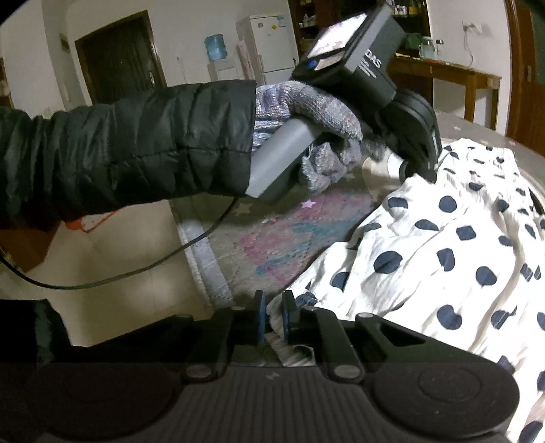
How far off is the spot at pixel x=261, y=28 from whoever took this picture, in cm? Somewhere near 241.5 cm.
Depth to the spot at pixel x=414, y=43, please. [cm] About 159.3 cm from the camera.
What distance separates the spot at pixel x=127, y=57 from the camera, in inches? Roughly 92.6 in.
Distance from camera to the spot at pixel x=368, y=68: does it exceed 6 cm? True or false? True
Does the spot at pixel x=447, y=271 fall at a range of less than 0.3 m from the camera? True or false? True
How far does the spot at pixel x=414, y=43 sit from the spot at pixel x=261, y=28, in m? About 1.893 m apart.
